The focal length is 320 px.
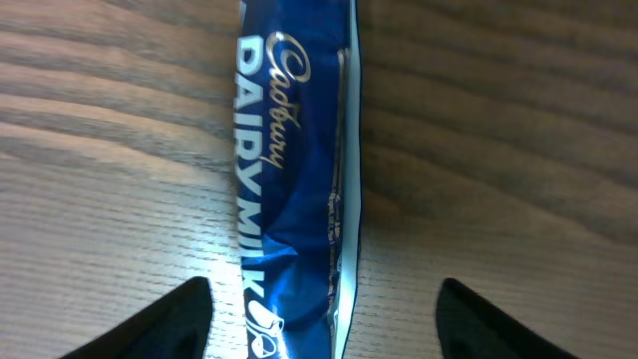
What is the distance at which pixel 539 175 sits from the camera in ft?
0.364

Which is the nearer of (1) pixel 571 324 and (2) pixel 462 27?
(2) pixel 462 27

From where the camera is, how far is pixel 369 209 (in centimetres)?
11.4

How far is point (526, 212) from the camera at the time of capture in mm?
114

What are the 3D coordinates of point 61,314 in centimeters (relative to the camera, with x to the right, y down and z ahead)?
(-10.3, 5.3, 12.7)

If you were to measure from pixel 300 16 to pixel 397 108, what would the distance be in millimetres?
44

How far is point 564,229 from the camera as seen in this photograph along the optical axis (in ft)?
0.379

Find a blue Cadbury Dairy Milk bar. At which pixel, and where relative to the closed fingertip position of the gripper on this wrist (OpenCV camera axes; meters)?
(294, 171), offset (-0.006, -0.036, -0.008)

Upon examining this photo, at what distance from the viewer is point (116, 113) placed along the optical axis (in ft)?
0.354

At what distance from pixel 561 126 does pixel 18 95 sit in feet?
0.596

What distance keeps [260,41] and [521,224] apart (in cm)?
10.7

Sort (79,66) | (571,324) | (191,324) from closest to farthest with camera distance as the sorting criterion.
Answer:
1. (191,324)
2. (79,66)
3. (571,324)

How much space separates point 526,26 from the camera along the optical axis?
100 mm

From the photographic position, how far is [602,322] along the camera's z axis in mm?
124

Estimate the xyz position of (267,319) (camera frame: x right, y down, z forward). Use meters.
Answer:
(-0.016, 0.042, 0.097)

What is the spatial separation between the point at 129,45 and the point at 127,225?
0.062m

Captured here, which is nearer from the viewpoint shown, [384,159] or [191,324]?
[191,324]

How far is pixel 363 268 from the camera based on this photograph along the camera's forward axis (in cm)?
12.0
